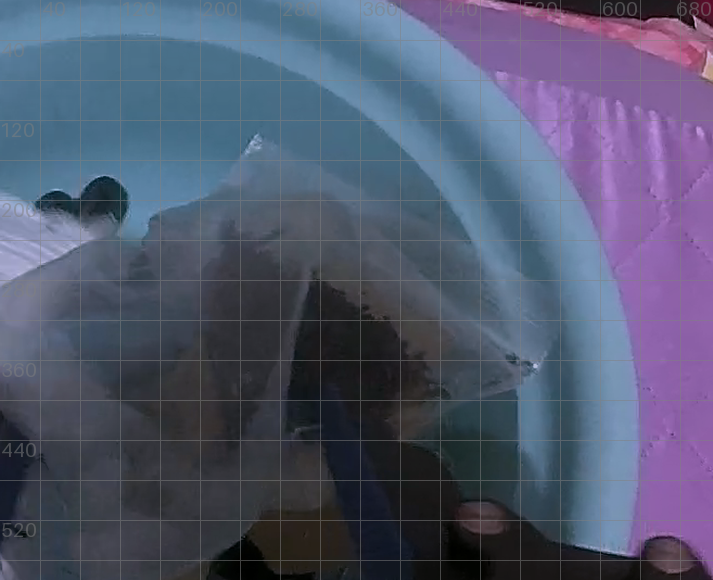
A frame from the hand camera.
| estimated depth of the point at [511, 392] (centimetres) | 16.0 |
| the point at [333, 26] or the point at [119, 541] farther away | point at [333, 26] |
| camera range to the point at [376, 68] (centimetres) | 17.3 |
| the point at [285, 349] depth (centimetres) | 12.5 |
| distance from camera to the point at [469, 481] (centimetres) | 16.6 |
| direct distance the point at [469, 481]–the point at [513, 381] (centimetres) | 3.1 |
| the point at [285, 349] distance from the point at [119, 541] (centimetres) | 4.8 |
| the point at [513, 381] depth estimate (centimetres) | 15.2 |
